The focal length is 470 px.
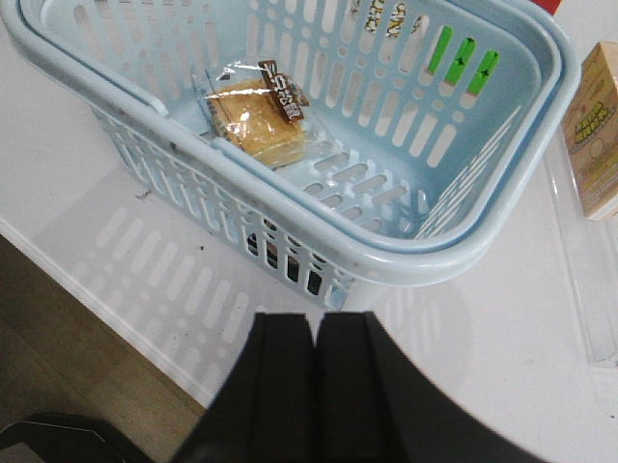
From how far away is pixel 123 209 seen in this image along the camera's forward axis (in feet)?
1.39

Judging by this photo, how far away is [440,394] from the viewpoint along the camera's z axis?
0.257 ft

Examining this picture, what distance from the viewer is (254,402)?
8.1cm

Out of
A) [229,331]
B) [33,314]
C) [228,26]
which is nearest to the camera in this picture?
[229,331]

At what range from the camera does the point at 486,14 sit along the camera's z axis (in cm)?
32.5

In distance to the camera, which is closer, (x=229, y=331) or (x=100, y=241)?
(x=229, y=331)

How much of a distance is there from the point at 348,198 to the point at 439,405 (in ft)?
1.22

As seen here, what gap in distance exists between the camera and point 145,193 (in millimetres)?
433

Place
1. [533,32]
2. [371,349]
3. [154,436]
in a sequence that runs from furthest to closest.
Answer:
[154,436]
[533,32]
[371,349]

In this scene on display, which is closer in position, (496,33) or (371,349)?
(371,349)

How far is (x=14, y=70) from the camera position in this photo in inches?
19.11

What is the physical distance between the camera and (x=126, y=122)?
10.07 inches

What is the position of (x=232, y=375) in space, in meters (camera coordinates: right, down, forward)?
(-0.014, 0.029, 0.089)

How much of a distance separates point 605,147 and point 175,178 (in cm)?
38.1

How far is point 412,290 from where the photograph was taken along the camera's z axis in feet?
1.35

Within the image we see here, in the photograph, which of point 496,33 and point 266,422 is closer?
point 266,422

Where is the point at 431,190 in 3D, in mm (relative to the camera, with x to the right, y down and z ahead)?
(118, -28, 451)

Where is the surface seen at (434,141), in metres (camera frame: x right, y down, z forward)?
(0.112, -0.069, 0.418)

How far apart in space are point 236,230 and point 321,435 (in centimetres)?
29.8

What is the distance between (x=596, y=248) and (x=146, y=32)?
0.44 metres

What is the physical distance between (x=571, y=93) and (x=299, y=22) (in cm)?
23.2

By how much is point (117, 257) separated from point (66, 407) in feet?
2.76

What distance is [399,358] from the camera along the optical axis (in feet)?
0.30
